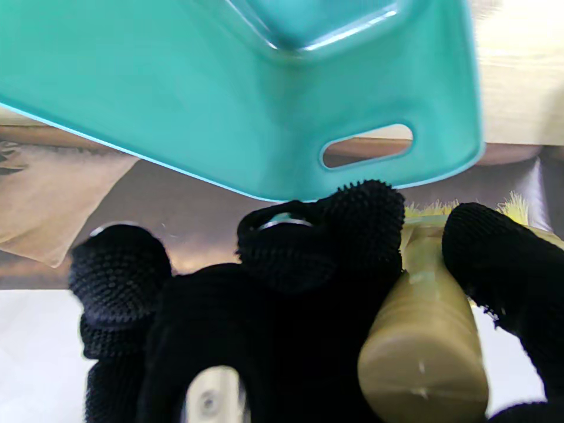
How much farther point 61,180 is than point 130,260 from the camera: 35 centimetres.
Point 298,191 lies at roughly 27 centimetres from the camera.
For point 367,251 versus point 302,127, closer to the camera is point 367,251.
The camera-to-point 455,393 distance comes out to 6 centimetres.
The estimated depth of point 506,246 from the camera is 7 centimetres.
